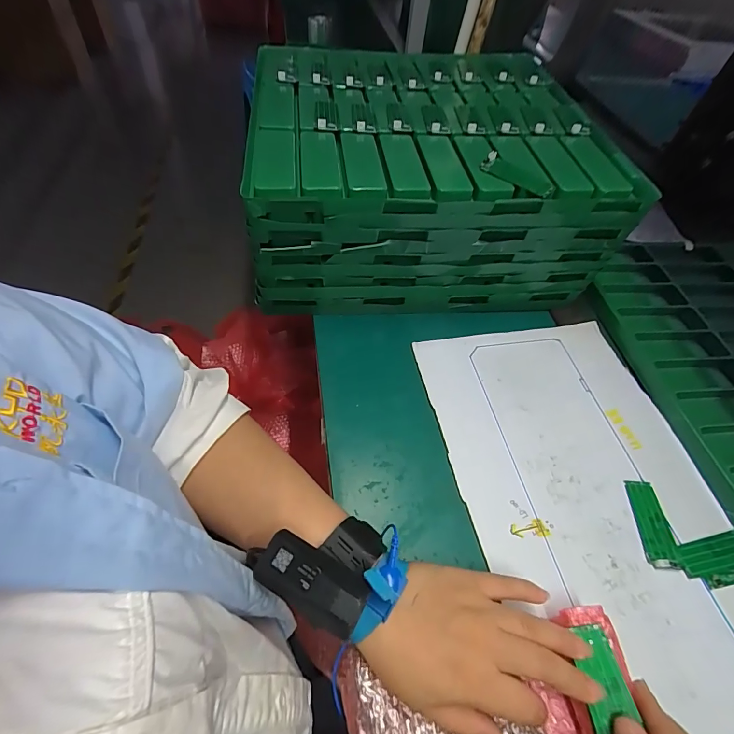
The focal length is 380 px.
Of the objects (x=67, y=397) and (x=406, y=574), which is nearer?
(x=67, y=397)

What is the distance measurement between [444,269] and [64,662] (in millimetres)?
397

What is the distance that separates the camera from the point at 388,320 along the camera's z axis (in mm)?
473

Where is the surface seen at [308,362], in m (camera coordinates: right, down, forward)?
(-0.161, -0.011, 1.048)

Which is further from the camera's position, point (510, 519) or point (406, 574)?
point (510, 519)

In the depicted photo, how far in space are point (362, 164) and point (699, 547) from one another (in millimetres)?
485

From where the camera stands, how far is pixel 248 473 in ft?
0.968

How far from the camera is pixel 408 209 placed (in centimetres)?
35.1

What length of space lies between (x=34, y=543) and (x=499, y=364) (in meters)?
0.405

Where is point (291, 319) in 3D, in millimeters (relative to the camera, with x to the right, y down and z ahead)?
(-223, -140, 1136)

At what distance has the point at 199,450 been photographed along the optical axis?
10.98 inches

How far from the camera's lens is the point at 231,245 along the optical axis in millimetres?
1669

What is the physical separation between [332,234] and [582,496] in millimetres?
335

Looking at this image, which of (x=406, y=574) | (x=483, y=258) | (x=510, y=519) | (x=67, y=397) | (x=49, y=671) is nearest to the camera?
(x=49, y=671)

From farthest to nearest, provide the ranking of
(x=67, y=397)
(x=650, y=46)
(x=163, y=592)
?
(x=650, y=46)
(x=67, y=397)
(x=163, y=592)

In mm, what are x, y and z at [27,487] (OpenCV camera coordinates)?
(-127, 45, 143)

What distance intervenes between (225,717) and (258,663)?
0.036 metres

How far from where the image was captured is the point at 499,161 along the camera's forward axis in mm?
381

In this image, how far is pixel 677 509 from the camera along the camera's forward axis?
1.136 feet

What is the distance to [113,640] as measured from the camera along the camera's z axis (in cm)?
14.1

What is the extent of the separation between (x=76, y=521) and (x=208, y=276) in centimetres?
180.9

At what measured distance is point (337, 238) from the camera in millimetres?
364
